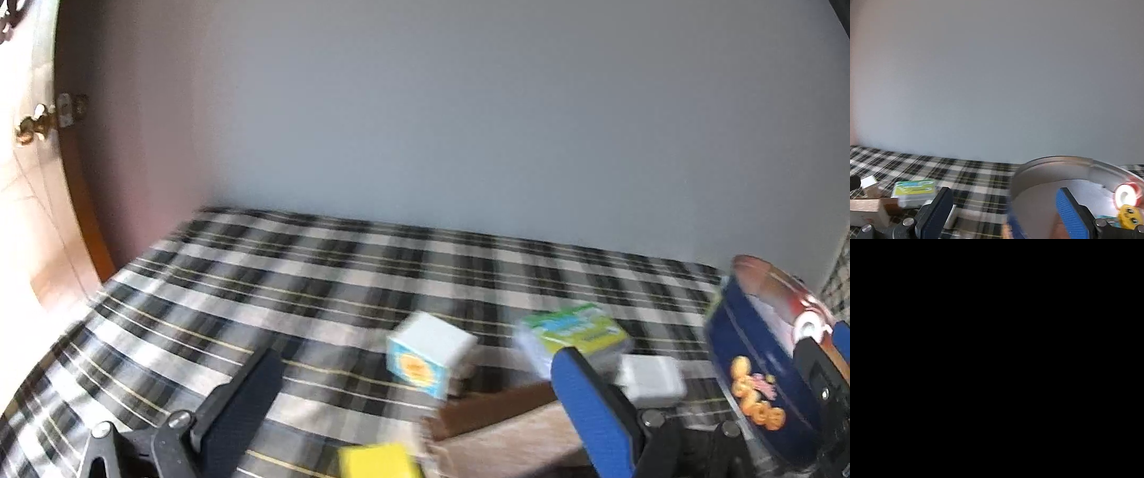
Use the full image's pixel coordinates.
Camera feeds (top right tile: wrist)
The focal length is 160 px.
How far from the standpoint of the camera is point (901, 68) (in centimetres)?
38.4

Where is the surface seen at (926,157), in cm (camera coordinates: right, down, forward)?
(-19.8, 9.9, 40.4)

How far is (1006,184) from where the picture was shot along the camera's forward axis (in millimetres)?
305

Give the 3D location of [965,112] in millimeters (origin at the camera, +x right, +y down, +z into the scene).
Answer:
(-77, -19, 390)

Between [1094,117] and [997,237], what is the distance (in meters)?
0.36

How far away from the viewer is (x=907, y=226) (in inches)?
2.20

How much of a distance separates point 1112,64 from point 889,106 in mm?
640

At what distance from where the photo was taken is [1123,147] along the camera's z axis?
0.37m

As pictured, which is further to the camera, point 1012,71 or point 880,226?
point 1012,71

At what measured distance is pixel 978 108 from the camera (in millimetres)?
386

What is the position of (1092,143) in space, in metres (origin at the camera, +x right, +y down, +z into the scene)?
(0.258, 0.055, 0.375)

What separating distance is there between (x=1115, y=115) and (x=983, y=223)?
41.7 cm

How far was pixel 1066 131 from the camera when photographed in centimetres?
37.7

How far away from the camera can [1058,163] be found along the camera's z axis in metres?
0.29

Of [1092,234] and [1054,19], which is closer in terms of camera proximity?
[1092,234]

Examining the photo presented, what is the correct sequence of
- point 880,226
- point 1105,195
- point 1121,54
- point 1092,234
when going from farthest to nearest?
point 1121,54 > point 1105,195 > point 880,226 > point 1092,234

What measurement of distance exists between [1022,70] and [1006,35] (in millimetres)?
96

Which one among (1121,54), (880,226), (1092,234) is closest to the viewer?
(1092,234)

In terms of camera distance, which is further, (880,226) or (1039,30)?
(1039,30)

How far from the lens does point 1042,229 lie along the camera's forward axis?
0.17m

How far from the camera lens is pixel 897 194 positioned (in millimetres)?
202

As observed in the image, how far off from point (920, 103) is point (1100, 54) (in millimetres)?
487

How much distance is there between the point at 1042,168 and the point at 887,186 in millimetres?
320
